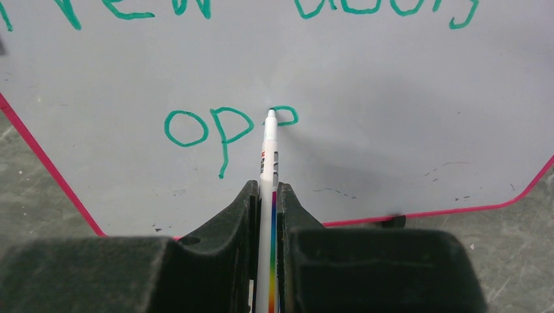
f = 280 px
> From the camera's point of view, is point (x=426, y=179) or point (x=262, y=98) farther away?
point (x=426, y=179)
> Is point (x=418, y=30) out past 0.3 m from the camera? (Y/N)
N.
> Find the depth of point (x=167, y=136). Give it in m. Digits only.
0.201
